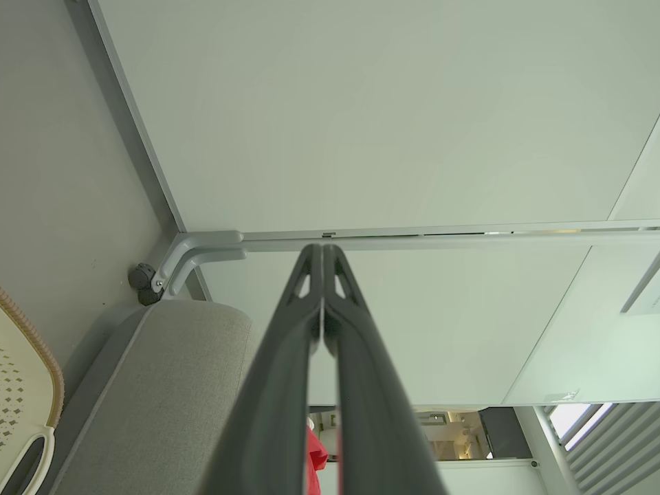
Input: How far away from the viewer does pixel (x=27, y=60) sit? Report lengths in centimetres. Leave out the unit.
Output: 51.0
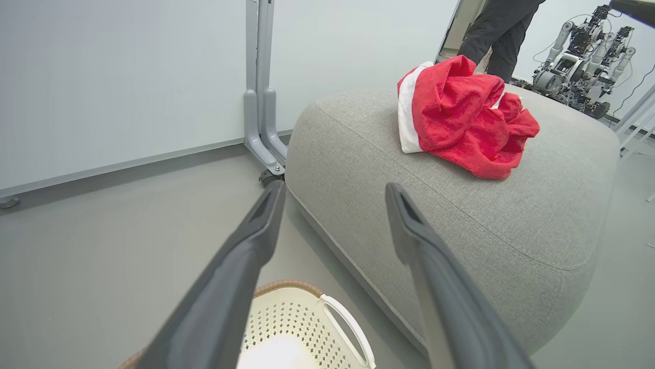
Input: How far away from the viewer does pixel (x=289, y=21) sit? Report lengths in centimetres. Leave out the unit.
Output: 70.3
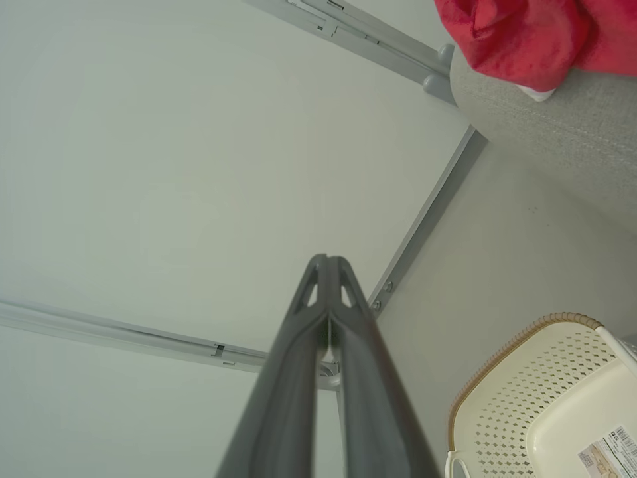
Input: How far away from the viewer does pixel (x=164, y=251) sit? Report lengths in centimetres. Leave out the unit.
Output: 88.8
